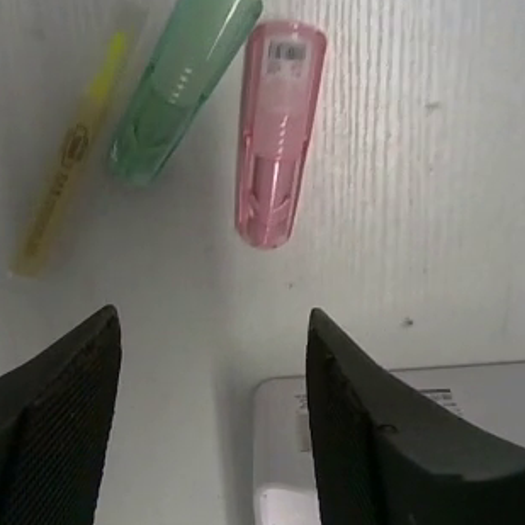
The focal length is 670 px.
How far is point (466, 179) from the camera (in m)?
0.262
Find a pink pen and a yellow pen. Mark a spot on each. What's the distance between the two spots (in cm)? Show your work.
Pink pen: at (286, 50), depth ≈ 23.8 cm
Yellow pen: at (82, 135), depth ≈ 24.8 cm
Difference across the image ≈ 8.1 cm
Depth difference = 24.8 − 23.8 = 1.0 cm
Distance = √(difference across the image² + depth difference²) = √(8.1² + 1.0²) = 8.2 cm
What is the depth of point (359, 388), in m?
0.097
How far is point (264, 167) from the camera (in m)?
0.249
